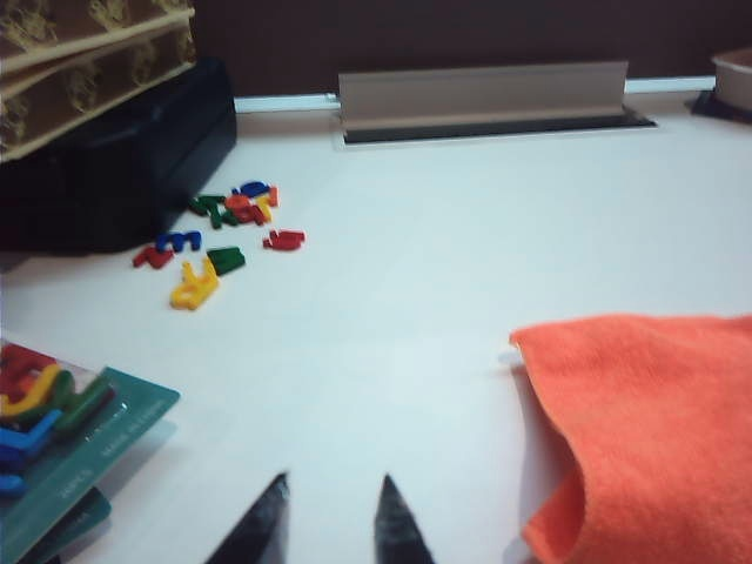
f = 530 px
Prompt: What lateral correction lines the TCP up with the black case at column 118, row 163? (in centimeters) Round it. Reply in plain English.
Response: Seen from the wrist camera, the black case at column 118, row 163 is offset from the fingertips by 18 cm to the left.

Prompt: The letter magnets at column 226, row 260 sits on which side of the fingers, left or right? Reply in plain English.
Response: Horizontally, the letter magnets at column 226, row 260 is offset from the gripper to the left.

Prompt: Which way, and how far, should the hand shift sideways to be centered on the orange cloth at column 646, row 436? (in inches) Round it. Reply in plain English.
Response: Taken left-right from the claw, the orange cloth at column 646, row 436 is located 4 in to the right.

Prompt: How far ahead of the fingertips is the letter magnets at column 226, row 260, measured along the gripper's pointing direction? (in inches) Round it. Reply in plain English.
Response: For the fingertips to be even with the letter magnets at column 226, row 260, the arm must advance 11 in.

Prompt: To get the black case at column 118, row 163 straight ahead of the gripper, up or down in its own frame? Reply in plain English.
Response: To aim directly at the black case at column 118, row 163, the end effector must shift, in its own frame, down.

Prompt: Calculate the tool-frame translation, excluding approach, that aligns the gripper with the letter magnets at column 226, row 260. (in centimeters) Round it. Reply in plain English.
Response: Aligning the claw with the letter magnets at column 226, row 260 in the tool frame takes 11 cm to the left and 10 cm down.

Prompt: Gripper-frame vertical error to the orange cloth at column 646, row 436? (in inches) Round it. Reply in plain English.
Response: In the gripper's frame, the vertical correction needed to align with the orange cloth at column 646, row 436 is 3 in down.

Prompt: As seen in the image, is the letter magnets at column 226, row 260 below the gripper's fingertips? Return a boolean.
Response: False.

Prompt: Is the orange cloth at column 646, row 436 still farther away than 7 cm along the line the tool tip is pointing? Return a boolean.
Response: True

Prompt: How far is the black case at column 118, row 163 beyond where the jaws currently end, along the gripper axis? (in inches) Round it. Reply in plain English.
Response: Projected onto the approach axis, the distance from the fingertips to the black case at column 118, row 163 comes to 12 in.

